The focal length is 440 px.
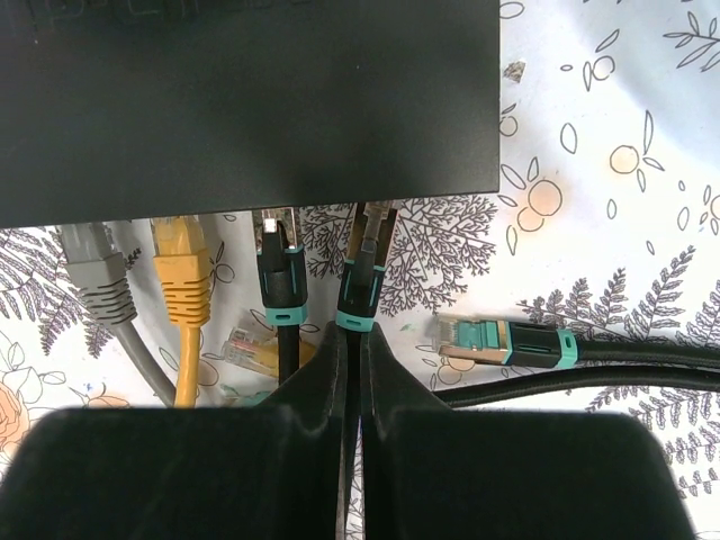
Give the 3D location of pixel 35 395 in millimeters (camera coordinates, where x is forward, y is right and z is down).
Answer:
(172, -128, 47)

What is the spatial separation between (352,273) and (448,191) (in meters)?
0.036

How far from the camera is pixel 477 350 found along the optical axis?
139 mm

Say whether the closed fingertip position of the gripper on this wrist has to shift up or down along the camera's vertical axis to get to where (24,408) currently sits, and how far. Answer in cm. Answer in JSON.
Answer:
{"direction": "down", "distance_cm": 3.5}

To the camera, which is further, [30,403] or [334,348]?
[30,403]

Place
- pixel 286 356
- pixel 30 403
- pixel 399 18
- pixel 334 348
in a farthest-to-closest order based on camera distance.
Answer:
pixel 30 403 → pixel 286 356 → pixel 334 348 → pixel 399 18

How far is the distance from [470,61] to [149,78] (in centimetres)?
7.0

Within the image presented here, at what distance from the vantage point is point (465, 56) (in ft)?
0.304

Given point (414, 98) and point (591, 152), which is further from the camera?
point (591, 152)

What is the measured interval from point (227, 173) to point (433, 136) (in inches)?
1.92

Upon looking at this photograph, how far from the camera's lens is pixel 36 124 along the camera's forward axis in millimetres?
102

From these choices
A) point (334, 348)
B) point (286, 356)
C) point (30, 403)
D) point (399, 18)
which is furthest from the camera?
point (30, 403)

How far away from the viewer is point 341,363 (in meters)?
0.103

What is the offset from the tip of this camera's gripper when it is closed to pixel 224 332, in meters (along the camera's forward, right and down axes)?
(0.007, -0.047, 0.001)

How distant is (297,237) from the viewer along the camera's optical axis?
0.411 feet

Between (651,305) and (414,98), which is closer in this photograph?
(414,98)

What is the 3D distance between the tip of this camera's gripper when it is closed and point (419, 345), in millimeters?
23

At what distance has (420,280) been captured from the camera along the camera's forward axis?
0.474ft

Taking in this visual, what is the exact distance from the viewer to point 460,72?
3.69 inches

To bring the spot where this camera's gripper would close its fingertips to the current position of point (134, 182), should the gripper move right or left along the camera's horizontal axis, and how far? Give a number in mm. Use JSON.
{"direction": "left", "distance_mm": 53}

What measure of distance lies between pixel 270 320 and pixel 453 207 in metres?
0.065

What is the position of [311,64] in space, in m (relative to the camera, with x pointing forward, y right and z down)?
(0.095, -0.011, -0.045)

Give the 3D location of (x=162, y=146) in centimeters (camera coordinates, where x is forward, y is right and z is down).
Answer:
(10.3, -4.6, -3.0)

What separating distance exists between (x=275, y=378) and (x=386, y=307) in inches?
1.88

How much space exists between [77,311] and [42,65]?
90 millimetres

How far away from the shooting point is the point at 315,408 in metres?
0.076

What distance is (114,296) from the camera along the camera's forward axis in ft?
0.440
